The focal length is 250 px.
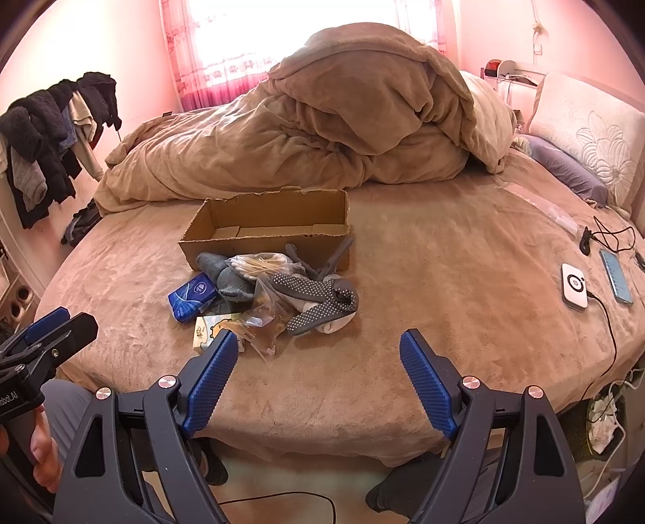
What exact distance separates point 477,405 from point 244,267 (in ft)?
0.921

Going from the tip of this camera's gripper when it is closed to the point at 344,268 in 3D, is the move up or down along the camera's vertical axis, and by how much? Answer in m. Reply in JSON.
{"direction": "up", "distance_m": 0.031}

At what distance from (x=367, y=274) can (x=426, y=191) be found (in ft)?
1.004

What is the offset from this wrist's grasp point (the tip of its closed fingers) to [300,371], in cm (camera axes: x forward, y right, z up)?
(13.0, -2.1, -8.3)

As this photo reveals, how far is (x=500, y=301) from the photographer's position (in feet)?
0.908

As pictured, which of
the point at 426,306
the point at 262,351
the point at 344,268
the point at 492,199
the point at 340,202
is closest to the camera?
the point at 262,351

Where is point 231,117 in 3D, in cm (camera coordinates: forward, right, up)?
(54.0, -22.9, 38.3)

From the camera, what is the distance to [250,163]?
48.9 cm

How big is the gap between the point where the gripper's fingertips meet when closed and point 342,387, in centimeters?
14.8

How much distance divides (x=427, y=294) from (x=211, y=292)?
0.941 feet

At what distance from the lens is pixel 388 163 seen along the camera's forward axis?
0.514 meters

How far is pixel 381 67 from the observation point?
0.300m

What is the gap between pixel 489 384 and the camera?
8.17 inches

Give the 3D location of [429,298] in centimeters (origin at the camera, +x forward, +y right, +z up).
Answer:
(30.0, 14.4, -4.4)

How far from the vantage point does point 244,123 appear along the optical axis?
18.54 inches

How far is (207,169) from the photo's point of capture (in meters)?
0.513

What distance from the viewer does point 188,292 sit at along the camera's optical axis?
322mm

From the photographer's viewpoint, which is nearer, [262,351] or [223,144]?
[262,351]

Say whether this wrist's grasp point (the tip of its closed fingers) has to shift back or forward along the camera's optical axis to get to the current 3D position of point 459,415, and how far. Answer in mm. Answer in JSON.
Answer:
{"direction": "back", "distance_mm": 67}

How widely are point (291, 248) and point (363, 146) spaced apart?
0.996ft

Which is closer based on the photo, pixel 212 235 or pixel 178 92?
pixel 212 235

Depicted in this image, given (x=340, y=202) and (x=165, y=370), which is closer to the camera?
(x=165, y=370)

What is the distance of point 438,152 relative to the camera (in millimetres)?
495

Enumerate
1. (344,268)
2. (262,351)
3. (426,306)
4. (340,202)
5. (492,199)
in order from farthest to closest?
1. (492,199)
2. (340,202)
3. (344,268)
4. (426,306)
5. (262,351)

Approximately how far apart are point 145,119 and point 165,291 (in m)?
2.587

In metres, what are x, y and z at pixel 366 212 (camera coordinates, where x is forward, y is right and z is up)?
(0.461, 0.091, 0.100)

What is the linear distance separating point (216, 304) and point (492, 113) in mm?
849
